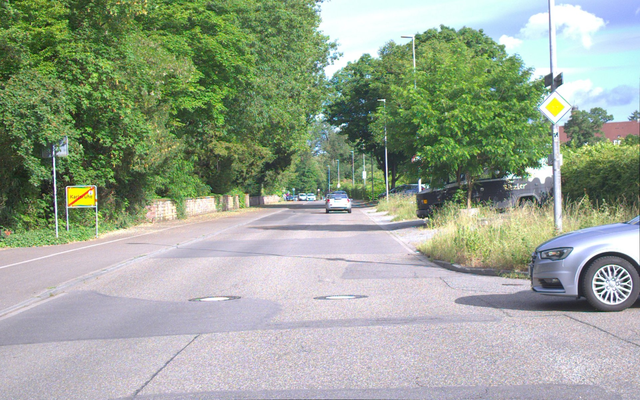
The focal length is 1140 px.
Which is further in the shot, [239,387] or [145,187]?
[145,187]

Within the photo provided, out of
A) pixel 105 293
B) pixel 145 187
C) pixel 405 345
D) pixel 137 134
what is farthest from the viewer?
pixel 145 187

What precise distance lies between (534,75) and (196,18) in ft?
68.0

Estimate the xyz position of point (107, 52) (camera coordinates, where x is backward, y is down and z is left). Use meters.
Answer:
(-39.47, -4.92, 7.26)

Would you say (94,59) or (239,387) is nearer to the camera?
(239,387)

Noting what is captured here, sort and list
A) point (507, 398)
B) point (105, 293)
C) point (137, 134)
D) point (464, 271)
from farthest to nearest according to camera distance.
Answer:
point (137, 134) → point (464, 271) → point (105, 293) → point (507, 398)

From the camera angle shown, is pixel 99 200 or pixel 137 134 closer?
pixel 99 200

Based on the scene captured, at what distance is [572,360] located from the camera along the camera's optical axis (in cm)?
925

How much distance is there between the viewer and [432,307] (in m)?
14.3

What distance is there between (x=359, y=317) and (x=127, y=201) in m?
37.4

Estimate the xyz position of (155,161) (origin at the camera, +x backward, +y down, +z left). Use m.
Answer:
(-43.49, -1.30, 6.19)

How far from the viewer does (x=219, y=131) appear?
66861mm

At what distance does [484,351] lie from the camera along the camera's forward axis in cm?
993

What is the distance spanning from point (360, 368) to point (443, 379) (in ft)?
2.86

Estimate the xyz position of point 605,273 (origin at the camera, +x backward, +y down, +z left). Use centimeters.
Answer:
(-1252, 84, -315)

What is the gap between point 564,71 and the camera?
3934 centimetres

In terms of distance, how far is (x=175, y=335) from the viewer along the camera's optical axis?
1217 cm

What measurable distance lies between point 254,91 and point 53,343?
54.8 m

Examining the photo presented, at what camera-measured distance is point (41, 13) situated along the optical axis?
123ft

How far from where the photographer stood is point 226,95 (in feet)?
184

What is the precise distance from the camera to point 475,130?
127ft

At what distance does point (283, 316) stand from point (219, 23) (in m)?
43.3

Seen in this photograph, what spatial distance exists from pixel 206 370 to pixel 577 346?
3.26 m
